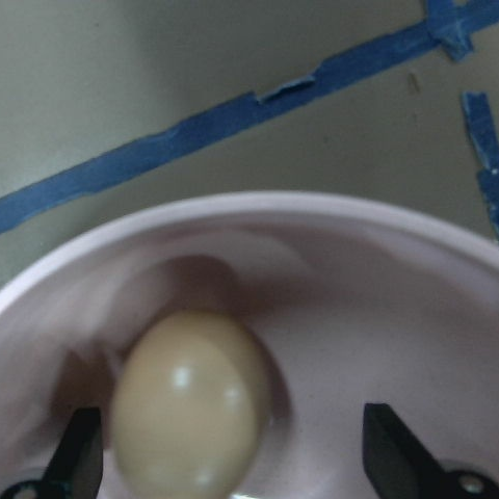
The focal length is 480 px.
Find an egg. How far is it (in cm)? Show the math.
Location: (185, 406)
Edge pixels: (110, 405), (270, 405)
Span in pixels = 270 - 110 = 160 px
Physical span ≈ 5.1 cm
Distance from the camera = focal length × physical span / span in pixels = 480 × 5.1 / 160 = 15.3 cm
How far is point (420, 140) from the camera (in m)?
0.15
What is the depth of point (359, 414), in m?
0.16
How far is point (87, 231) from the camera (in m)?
0.15
